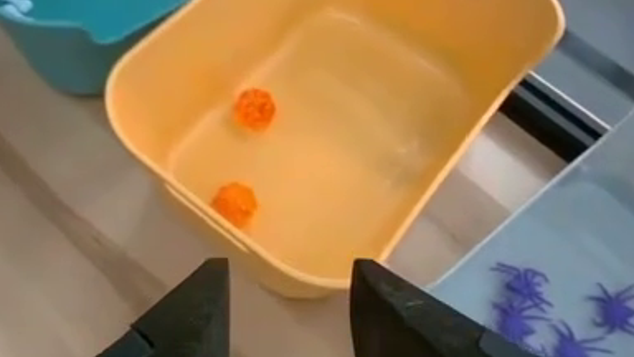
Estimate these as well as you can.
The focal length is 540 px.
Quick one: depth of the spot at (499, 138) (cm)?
Close to 33.8 centimeters.
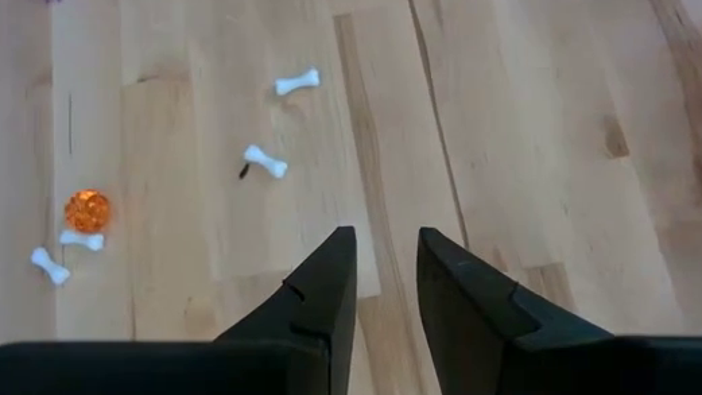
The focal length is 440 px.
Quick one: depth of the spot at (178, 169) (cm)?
Close to 24.2 centimeters.
